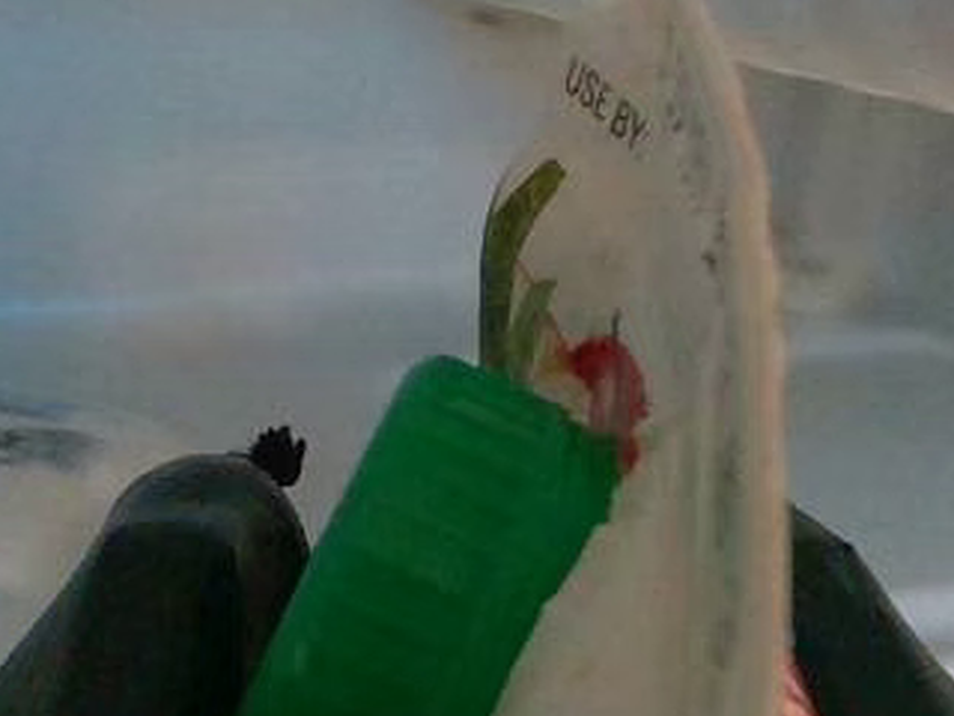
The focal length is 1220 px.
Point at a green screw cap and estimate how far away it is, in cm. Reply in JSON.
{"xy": [418, 607], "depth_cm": 6.8}
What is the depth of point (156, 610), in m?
0.068
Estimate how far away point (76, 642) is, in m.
0.066
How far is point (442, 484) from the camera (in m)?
0.071
